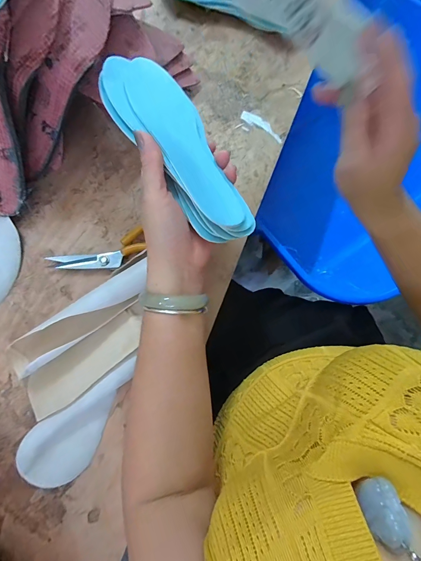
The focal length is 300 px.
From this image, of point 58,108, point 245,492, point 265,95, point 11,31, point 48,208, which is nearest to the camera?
point 245,492

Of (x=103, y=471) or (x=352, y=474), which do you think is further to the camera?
(x=103, y=471)

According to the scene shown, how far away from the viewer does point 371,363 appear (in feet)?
0.771

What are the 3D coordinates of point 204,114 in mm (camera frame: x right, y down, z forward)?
(-9, -245, 437)

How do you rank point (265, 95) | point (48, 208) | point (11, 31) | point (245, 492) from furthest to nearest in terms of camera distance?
point (265, 95)
point (48, 208)
point (11, 31)
point (245, 492)

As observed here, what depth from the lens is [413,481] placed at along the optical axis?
173mm

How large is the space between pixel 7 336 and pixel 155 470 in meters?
0.243

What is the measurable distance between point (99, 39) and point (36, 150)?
6.01 inches

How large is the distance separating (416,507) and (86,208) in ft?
1.415

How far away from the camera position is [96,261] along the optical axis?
37.3cm

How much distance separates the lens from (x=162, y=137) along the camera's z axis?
28.2cm

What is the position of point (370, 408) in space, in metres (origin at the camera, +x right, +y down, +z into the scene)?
(0.113, 0.091, 0.210)

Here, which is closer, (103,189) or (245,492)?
(245,492)

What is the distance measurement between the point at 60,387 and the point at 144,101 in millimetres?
323

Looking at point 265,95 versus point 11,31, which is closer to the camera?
point 11,31

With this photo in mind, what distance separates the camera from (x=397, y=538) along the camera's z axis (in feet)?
0.529

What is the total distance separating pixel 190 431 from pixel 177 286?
5.37 inches

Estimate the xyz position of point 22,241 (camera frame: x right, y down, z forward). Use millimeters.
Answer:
(-243, -51, 383)

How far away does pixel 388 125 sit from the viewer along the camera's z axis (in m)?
0.228

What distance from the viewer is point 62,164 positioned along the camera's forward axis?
414mm

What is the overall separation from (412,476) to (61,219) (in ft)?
1.424

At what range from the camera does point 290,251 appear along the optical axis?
654 millimetres

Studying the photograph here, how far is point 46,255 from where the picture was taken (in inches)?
15.00
